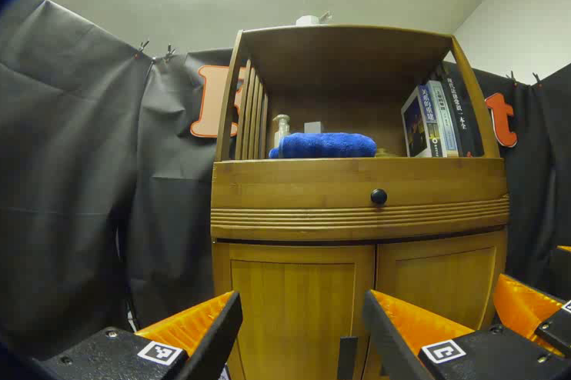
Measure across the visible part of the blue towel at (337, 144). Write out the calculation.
Actual size ≈ 17.2 cm
Edges: (278, 146), (375, 144)
Size in pixels = √((375 - 278)² + (146 - 144)²) = 97 px
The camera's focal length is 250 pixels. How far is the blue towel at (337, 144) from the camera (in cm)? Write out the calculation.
Depth = focal length × actual size / size in pixels = 250 × 17.2 / 97 = 44.3 cm
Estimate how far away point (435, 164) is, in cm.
36.7
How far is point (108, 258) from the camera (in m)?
0.511
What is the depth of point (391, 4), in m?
1.427
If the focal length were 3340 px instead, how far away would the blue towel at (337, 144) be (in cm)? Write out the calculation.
Depth = focal length × actual size / size in pixels = 3340 × 17.2 / 97 = 592.2 cm
